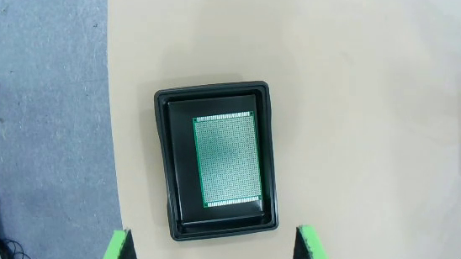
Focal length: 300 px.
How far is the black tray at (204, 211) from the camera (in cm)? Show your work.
Actual size ≈ 18.9 cm
Edge pixels: (210, 85), (226, 235)
Size in the image = √((226 − 210)² + (235 − 85)²) = 151 px
Distance from the camera = focal length × actual size / size in the image = 300 × 18.9 / 151 = 37.5 cm
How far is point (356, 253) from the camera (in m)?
0.425
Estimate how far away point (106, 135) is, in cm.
125.1
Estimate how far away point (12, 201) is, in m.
1.239
